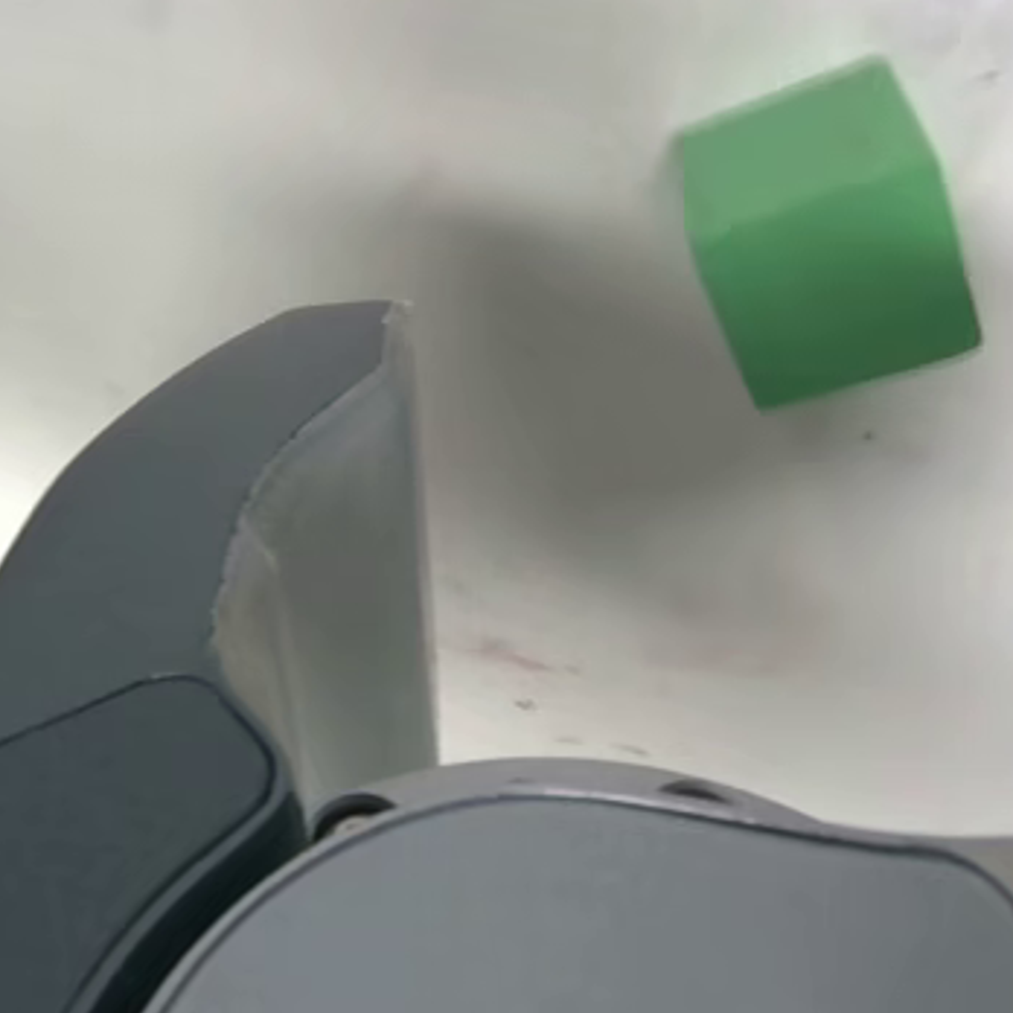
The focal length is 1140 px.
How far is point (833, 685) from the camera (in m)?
0.309
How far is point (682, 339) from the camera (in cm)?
24.4
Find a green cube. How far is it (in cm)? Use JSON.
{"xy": [816, 199], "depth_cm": 17.8}
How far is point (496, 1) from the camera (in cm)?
20.3
